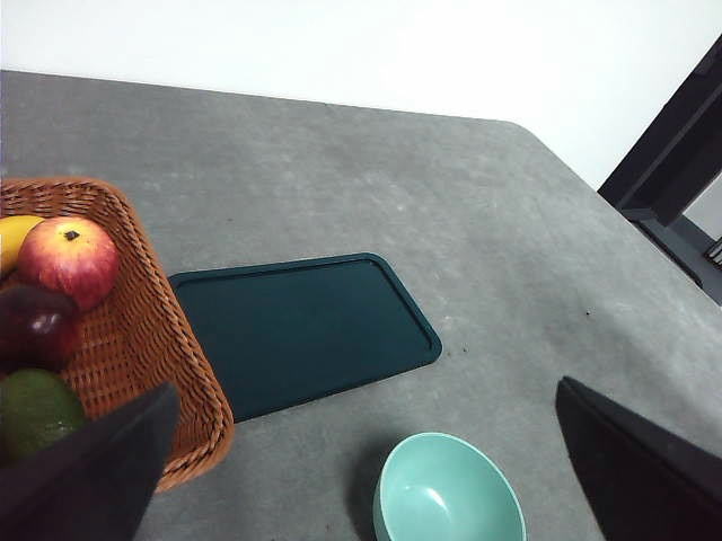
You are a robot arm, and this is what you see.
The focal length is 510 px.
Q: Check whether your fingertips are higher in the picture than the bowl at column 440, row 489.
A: Yes.
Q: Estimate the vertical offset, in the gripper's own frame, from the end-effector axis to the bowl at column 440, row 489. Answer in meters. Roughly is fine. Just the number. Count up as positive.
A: -0.25
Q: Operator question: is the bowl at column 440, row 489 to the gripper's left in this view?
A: No.
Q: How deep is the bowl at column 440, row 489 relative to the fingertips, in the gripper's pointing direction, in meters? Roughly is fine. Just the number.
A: 0.24
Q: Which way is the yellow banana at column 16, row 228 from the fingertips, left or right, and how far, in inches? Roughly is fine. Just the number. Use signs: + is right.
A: -11
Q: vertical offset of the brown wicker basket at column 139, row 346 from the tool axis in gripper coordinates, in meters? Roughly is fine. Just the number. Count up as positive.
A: -0.13
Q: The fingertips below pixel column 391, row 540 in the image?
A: No.
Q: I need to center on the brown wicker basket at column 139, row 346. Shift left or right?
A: left
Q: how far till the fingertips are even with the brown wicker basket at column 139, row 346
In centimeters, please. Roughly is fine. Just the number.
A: 26
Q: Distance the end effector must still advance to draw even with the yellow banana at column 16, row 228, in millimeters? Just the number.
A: 293
